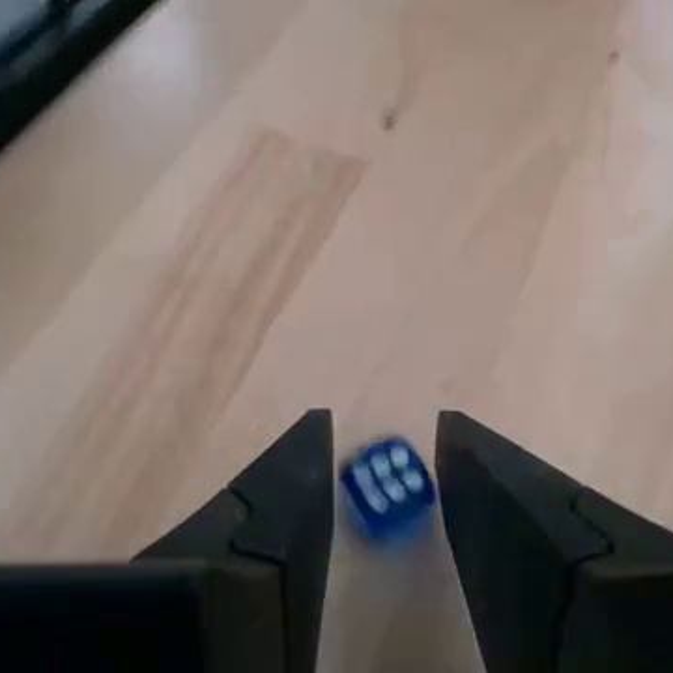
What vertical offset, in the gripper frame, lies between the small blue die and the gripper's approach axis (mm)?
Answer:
Down by 5 mm
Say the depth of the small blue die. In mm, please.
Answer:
103 mm
